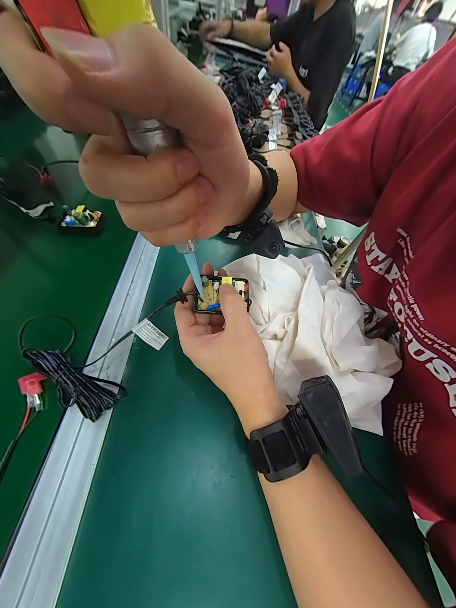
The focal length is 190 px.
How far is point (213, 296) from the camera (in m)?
0.20
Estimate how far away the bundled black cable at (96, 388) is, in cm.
20.6
